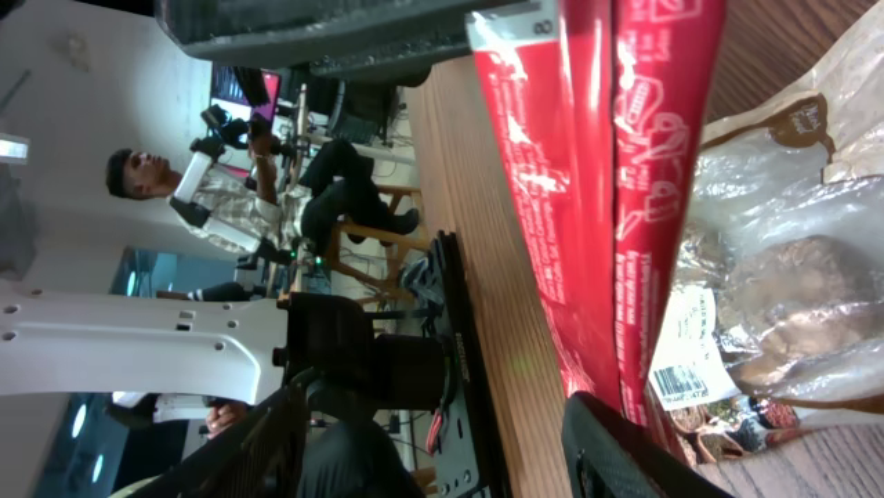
**left or right of the jaws: the white printed sticker at <692, 382>**
That's right.

**How much further along its pointing direction must the tool tip go to reach the level of the white printed sticker at <692, 382>, in mm?**
Still 75 mm.

